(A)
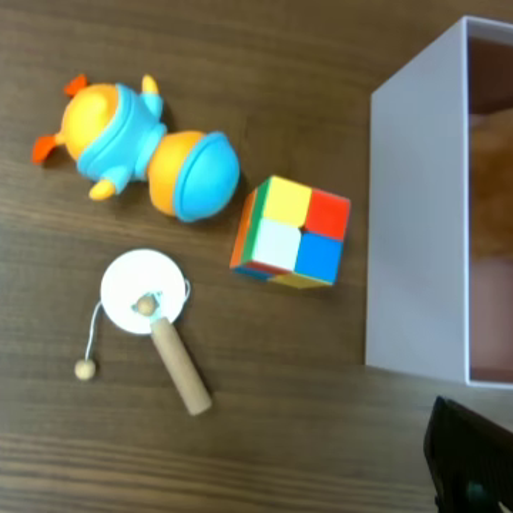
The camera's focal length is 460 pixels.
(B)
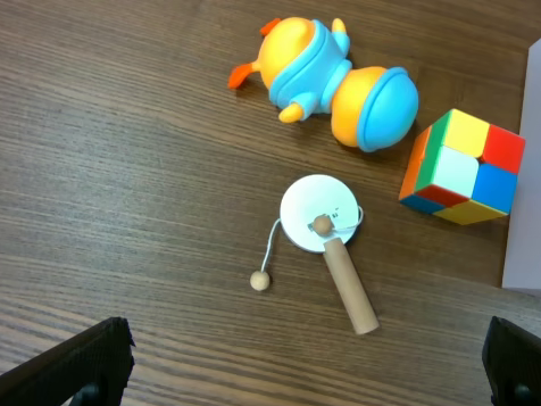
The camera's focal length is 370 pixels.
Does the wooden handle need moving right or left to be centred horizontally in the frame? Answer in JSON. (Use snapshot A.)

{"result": "right"}

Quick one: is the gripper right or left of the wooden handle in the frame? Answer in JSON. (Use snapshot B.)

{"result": "left"}

